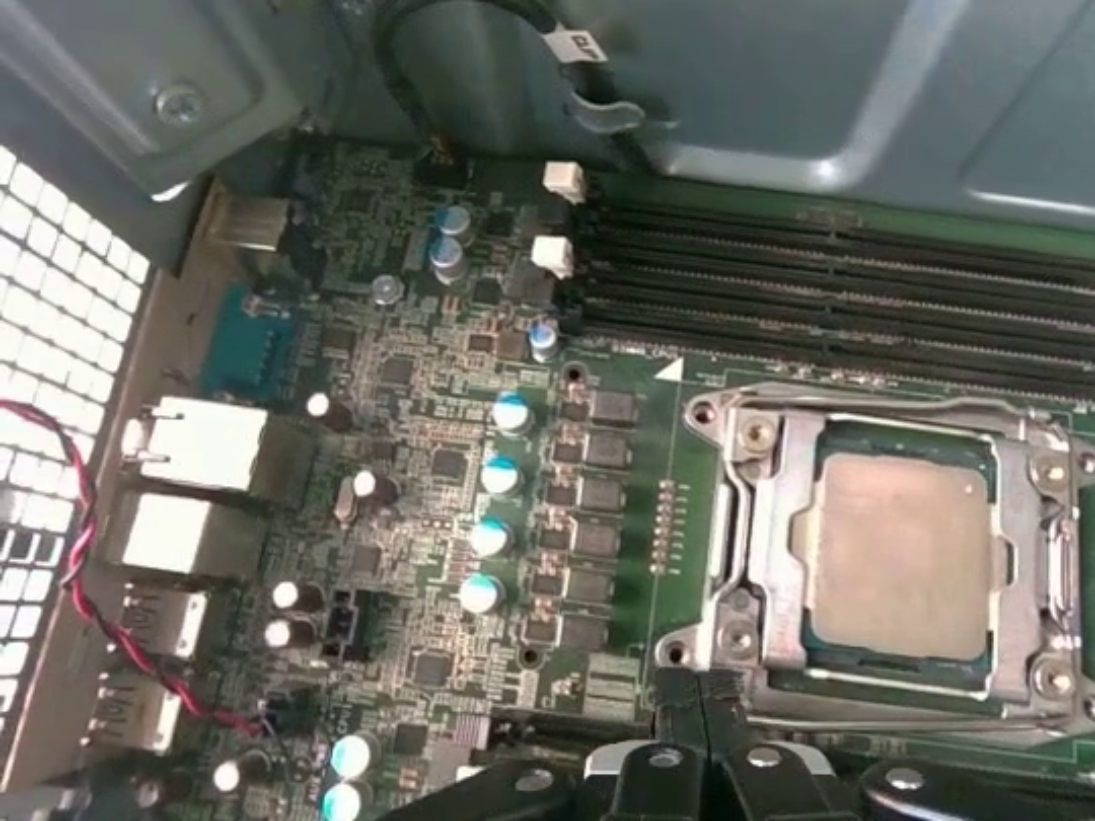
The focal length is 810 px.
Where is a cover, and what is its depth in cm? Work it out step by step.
Location: (903, 554)
Edges: (888, 654), (902, 458)
Size in the image = √((902 - 888)² + (654 - 458)²) = 196 px
Real size ≈ 4.3 cm
Distance from the camera = focal length · real size / size in the image = 810 · 4.3 / 196 = 17.8 cm
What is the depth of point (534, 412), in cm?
19.3
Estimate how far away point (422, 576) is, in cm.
18.2
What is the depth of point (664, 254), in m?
0.20
